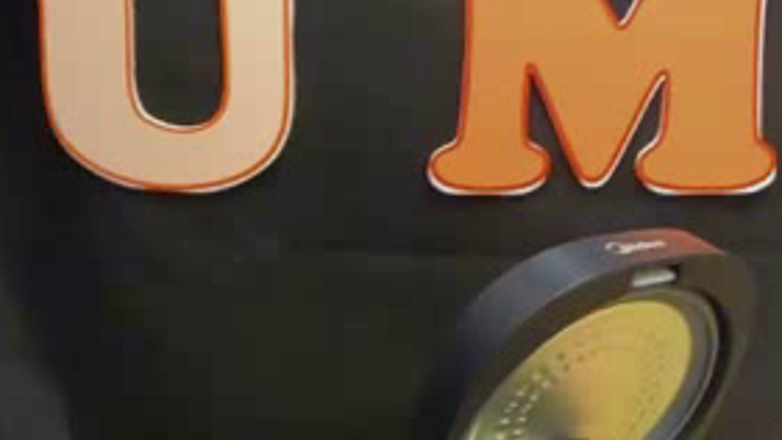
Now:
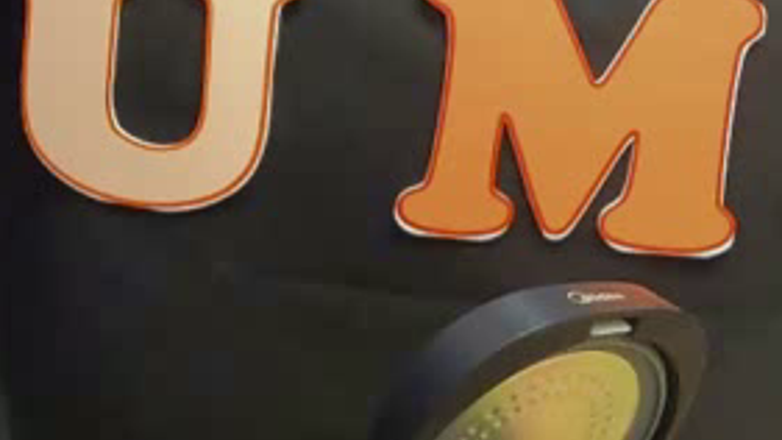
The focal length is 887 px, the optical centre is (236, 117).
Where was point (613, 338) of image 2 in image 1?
[657, 287]
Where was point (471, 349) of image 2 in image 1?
[512, 310]
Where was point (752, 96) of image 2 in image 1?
[779, 25]
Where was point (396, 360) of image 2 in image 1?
[439, 327]
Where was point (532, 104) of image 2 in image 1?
[557, 52]
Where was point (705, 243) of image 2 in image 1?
[747, 179]
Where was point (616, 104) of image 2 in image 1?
[642, 45]
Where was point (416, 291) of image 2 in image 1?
[458, 251]
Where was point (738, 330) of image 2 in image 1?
out of view
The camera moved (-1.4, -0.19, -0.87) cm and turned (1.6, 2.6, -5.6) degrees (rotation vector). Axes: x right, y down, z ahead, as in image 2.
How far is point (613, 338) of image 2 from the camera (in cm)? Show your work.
Same point in image 1: (657, 287)
Lens distortion: too large to triangulate
Estimated depth: about 45.2 cm
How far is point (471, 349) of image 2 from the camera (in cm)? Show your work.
Same point in image 1: (512, 310)
Lens distortion: too large to triangulate
Estimated depth: about 43.7 cm
